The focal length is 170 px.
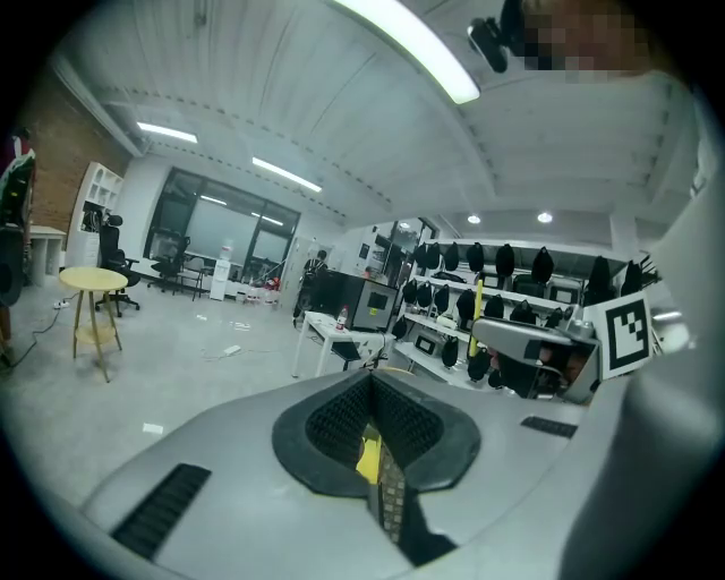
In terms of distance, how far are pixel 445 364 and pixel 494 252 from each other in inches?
42.09

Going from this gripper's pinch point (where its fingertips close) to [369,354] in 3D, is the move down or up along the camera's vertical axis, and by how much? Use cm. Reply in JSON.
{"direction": "down", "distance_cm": 55.0}

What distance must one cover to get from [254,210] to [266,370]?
3.707 meters

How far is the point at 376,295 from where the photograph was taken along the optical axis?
1521mm

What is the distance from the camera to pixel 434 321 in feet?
5.264

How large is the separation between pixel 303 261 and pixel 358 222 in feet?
5.662

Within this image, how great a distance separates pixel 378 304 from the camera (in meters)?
1.559

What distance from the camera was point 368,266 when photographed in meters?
5.279

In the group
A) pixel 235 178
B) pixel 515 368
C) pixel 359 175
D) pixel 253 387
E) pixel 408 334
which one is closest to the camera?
pixel 515 368

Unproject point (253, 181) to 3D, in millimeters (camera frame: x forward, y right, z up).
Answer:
(3142, -2595, 2450)

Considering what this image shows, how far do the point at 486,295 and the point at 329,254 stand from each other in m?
3.734

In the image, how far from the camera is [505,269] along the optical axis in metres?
1.108

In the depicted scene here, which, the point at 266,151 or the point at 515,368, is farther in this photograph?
the point at 266,151

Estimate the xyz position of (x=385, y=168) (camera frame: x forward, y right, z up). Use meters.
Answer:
(2.150, 0.285, 1.720)

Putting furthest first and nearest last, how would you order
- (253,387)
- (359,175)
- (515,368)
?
(359,175) > (253,387) > (515,368)

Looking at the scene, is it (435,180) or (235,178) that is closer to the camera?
(435,180)

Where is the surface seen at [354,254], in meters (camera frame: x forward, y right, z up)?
(4.928, -0.346, 0.985)

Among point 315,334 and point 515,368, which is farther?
point 315,334

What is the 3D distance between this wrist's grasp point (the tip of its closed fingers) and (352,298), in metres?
1.376

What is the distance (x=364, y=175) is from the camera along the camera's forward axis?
2.451 m

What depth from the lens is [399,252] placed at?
6.018 metres

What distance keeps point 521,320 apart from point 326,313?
1.679 metres

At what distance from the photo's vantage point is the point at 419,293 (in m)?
1.664

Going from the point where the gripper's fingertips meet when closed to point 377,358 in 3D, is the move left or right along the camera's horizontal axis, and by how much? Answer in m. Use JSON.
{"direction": "right", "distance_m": 0.109}

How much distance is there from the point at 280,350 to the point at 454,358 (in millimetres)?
2052

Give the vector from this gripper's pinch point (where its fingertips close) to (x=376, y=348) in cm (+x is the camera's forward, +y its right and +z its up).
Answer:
(143.8, 9.4, -51.5)

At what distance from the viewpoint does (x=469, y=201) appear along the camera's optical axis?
214.4 cm
